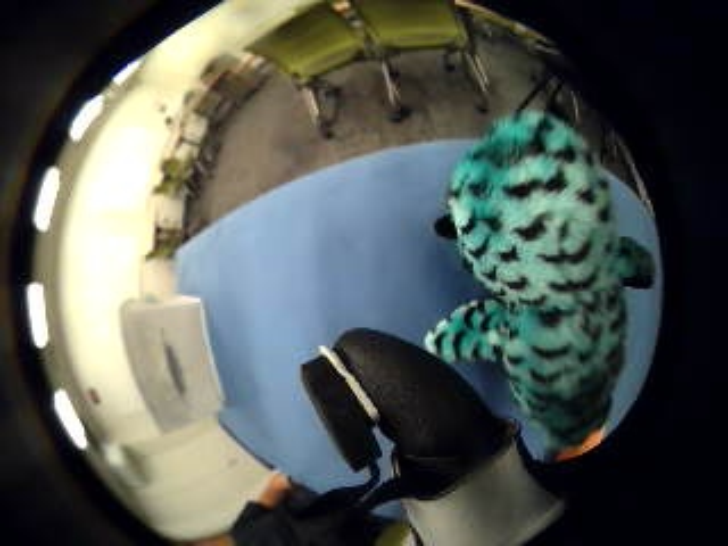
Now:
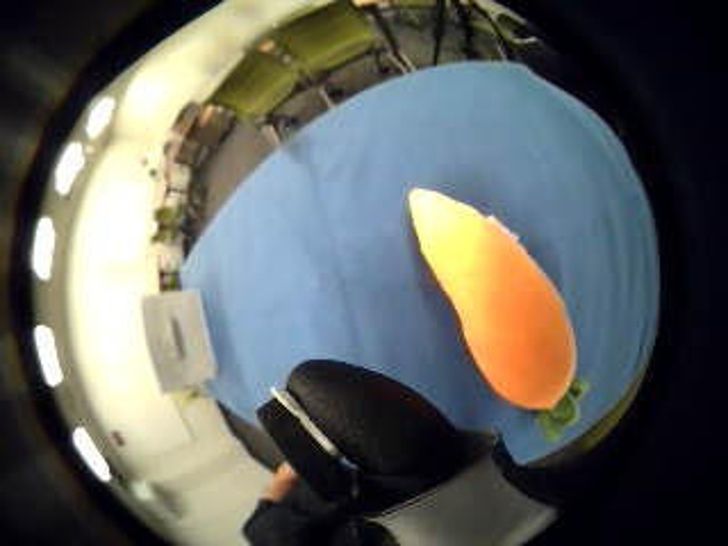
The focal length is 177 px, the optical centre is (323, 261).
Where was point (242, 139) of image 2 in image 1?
[272, 100]
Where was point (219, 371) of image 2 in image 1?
[236, 413]
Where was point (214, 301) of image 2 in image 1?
[244, 353]
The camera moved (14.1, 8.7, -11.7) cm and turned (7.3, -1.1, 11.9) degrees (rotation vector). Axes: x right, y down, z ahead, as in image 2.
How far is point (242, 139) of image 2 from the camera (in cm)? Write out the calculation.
Same point in image 1: (272, 100)
Lens distortion: too large to triangulate
Depth by eye ≈ 182.2 cm
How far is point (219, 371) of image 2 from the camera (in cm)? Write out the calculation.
Same point in image 1: (236, 413)
Lens distortion: too large to triangulate
Depth by eye ≈ 31.8 cm
